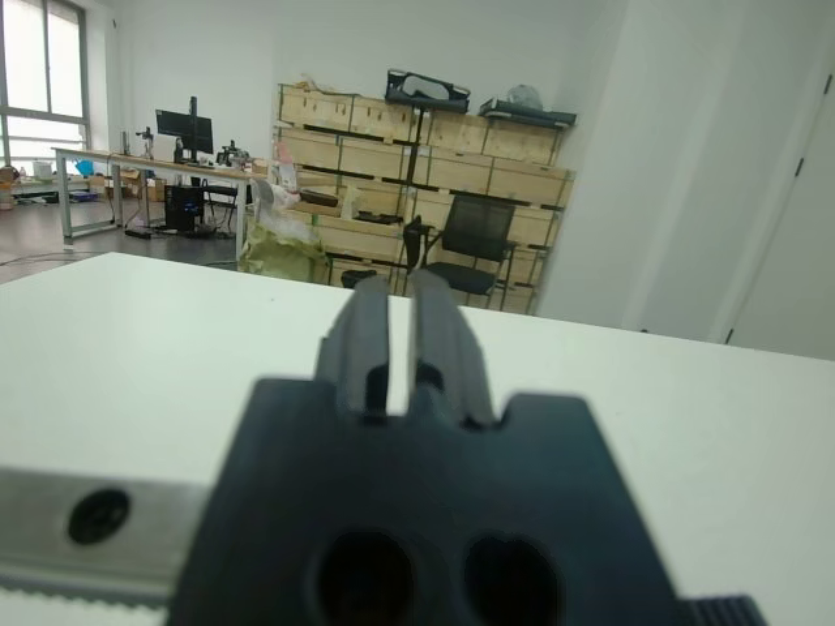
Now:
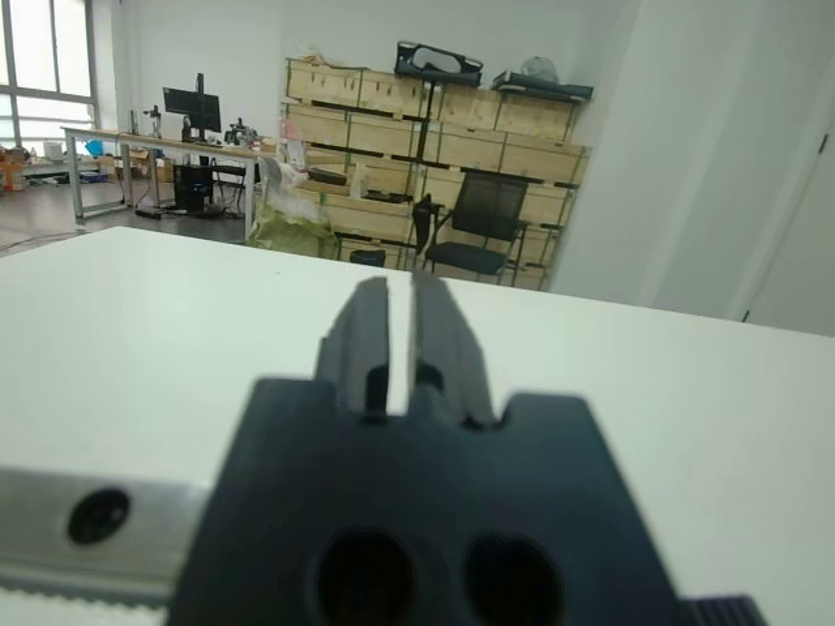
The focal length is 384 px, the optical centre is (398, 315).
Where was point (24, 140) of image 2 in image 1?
[13, 159]
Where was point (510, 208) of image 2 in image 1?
[499, 229]
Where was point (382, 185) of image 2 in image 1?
[373, 207]
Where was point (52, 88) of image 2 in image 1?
[44, 108]
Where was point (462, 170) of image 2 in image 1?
[451, 192]
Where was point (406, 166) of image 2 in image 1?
[396, 188]
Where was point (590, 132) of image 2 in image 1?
[574, 156]
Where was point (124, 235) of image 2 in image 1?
[116, 260]
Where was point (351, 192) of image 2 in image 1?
[342, 213]
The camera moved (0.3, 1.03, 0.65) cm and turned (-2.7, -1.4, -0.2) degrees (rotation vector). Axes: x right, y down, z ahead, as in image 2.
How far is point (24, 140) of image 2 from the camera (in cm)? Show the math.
Same point in image 1: (13, 159)
Lens distortion: too large to triangulate
Depth ~ 389.1 cm
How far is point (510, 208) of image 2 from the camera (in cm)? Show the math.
Same point in image 1: (499, 229)
Lens distortion: small
Corrected for the turn = (499, 229) rotated by (2.7, 1.4, 0.2) degrees = (511, 209)
Parallax in x = 511 - 510 = 1 px, too small to triangulate
Depth ~ 244.9 cm
